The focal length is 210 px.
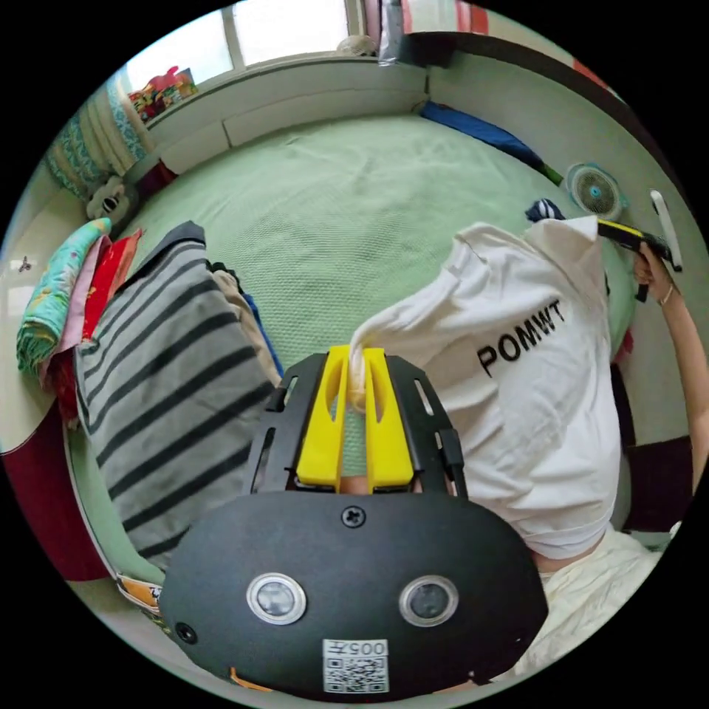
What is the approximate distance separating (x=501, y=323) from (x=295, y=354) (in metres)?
0.280

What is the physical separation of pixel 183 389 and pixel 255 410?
0.060 metres

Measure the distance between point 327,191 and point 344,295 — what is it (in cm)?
27.4

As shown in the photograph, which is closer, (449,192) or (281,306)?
(281,306)

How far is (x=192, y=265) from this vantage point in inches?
5.20

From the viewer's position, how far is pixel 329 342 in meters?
0.250

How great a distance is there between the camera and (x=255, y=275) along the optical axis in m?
0.275

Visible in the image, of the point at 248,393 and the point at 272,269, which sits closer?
the point at 248,393

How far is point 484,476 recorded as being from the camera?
0.679 feet

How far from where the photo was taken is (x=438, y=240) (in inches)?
11.61

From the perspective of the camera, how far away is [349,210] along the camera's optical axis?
12.44 inches

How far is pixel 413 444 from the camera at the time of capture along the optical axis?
7.2 centimetres

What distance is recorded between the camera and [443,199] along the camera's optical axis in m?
0.326

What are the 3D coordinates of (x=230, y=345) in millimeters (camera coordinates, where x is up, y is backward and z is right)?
(13, -141, -98)

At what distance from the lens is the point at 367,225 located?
0.302 metres

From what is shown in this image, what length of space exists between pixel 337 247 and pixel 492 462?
37.0 cm

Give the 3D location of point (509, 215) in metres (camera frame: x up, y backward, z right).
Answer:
(0.322, -0.315, 0.333)

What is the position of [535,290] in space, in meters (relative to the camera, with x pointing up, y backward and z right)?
(0.121, -0.264, 0.301)

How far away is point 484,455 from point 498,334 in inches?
6.39

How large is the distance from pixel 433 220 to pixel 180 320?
395 millimetres

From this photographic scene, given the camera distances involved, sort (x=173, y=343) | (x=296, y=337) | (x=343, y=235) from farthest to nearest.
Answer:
(x=343, y=235)
(x=296, y=337)
(x=173, y=343)

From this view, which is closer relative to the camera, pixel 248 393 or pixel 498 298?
pixel 248 393

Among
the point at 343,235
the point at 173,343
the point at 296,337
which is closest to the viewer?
the point at 173,343
